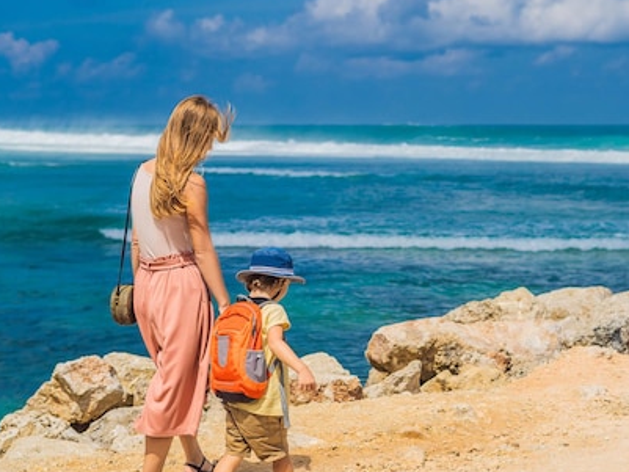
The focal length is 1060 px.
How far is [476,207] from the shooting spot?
29.0 metres

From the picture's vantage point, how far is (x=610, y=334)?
919 cm

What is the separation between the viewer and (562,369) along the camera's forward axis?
794cm

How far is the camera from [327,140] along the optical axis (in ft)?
242

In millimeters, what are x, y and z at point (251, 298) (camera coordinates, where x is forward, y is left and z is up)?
(5052, 296, -297)

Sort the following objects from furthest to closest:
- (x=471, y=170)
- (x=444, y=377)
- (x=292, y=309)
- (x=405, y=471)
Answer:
1. (x=471, y=170)
2. (x=292, y=309)
3. (x=444, y=377)
4. (x=405, y=471)

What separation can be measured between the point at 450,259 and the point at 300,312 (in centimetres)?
571

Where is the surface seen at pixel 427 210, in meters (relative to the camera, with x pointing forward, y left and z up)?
(28.00, -3.00, 0.67)

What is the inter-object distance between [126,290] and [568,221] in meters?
21.0

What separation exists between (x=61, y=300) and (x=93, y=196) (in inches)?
735

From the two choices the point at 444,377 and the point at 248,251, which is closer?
the point at 444,377

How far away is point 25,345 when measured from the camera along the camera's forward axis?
1265 centimetres

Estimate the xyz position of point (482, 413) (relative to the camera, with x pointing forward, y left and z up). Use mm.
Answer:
(6861, -1094, -1156)

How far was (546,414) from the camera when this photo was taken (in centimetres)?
685

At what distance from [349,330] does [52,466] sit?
721cm

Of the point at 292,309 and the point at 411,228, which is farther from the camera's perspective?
the point at 411,228

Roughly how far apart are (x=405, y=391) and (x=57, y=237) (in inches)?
628

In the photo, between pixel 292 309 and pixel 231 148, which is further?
pixel 231 148

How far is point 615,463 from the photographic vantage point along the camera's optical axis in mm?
5883

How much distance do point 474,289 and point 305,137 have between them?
6111 cm

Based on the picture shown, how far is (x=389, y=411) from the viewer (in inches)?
278

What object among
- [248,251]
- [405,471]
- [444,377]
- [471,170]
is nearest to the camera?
[405,471]

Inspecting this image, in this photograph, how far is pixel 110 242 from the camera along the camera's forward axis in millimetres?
22447
